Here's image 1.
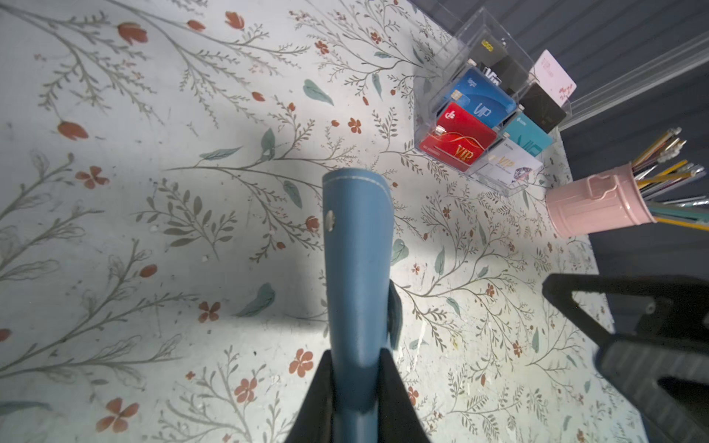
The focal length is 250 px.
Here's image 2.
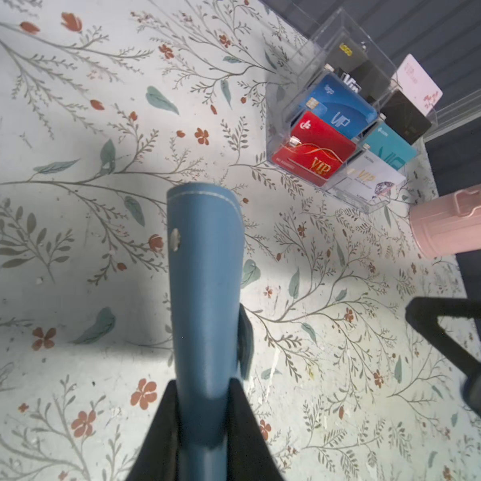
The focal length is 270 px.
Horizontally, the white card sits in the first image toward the right.
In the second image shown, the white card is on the right.
